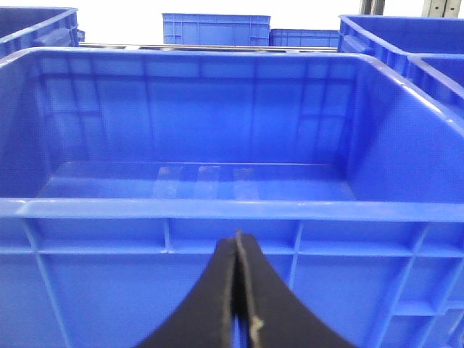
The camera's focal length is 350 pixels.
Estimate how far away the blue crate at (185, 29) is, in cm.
113.1
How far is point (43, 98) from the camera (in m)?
0.44
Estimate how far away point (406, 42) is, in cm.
69.8
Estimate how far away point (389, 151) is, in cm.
35.7
